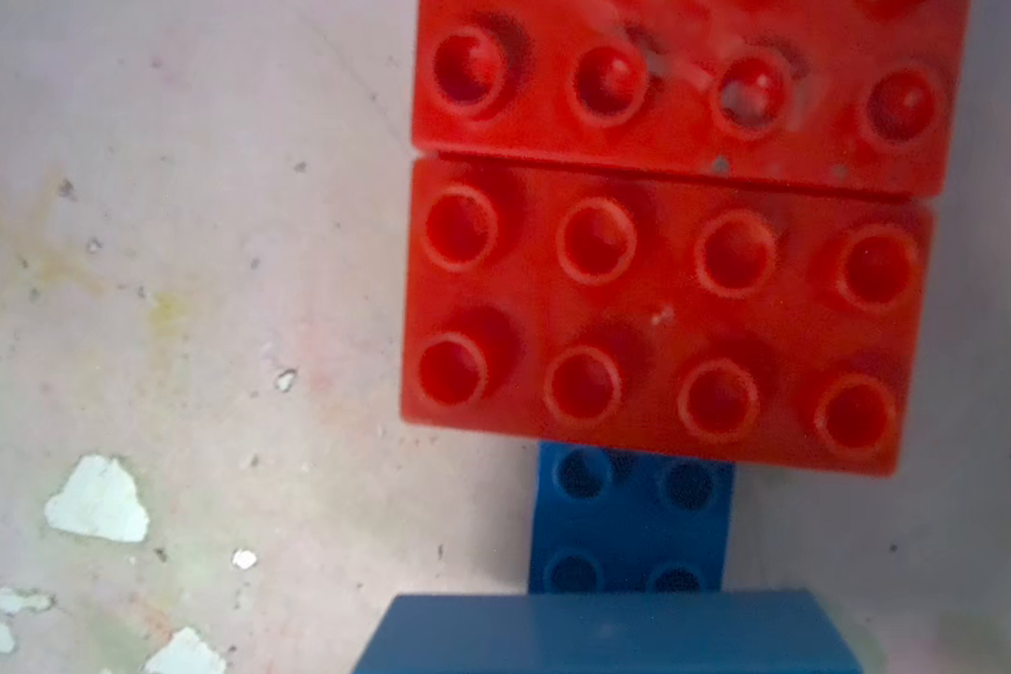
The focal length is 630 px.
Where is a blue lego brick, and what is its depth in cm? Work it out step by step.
Position in the image: (633, 512)
Edges: (533, 516), (727, 533)
Apparent size = sqrt((727 - 533)**2 + (533 - 516)**2) = 195 px
True size ~ 3.1 cm
Depth = focal length * true size / apparent size = 630 * 3.1 / 195 = 10.0 cm
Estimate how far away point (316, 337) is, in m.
0.12
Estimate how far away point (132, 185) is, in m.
0.12
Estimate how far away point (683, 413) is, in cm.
8.4
